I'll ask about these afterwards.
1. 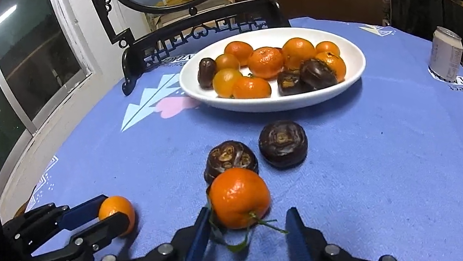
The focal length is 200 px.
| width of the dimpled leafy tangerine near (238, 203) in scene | 3.6 cm |
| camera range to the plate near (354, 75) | 16.5 cm |
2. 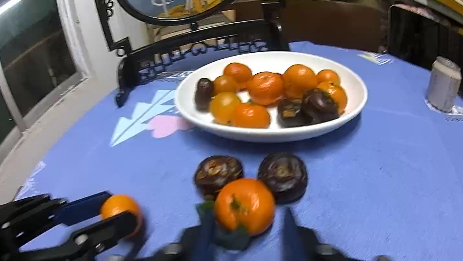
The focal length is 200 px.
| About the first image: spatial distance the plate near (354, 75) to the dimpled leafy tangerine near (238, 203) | 16.6 cm |
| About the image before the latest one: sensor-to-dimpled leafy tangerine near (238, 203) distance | 11.4 cm |
